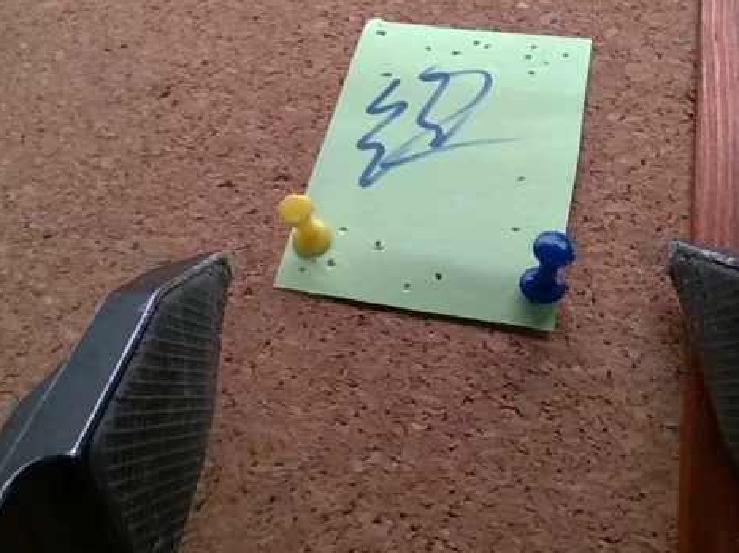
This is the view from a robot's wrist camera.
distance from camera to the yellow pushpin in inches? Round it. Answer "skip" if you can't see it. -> 5 in
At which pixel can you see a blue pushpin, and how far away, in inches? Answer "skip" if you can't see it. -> 547,268, 4 in
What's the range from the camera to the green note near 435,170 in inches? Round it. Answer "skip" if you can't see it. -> 5 in
